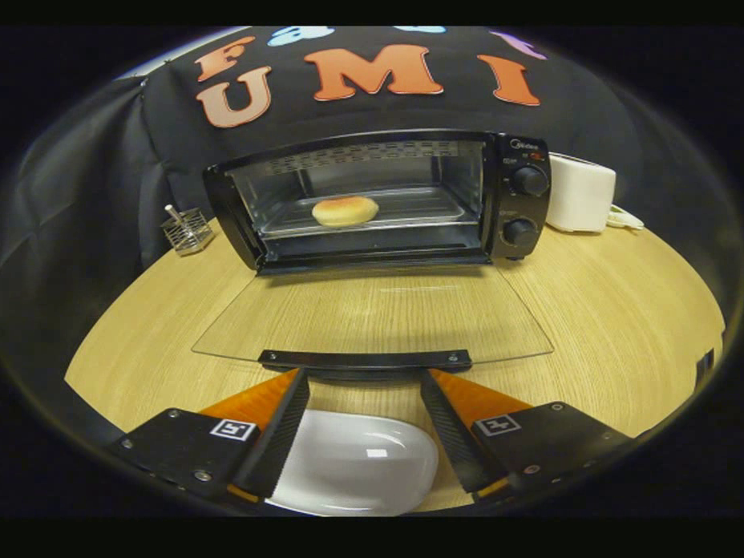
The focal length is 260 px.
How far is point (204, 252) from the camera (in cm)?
53.2
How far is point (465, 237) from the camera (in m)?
0.287
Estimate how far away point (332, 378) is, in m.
0.192
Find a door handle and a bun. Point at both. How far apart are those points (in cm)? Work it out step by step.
Door handle: pixel (365, 357), depth ≈ 19.4 cm
Bun: pixel (345, 210), depth ≈ 27.0 cm
Offset across the image ≈ 15.6 cm
Depth offset = 27.0 - 19.4 = 7.6 cm
Total distance = √(offset across the image² + depth offset²) = √(15.6² + 7.6²) = 17.4 cm
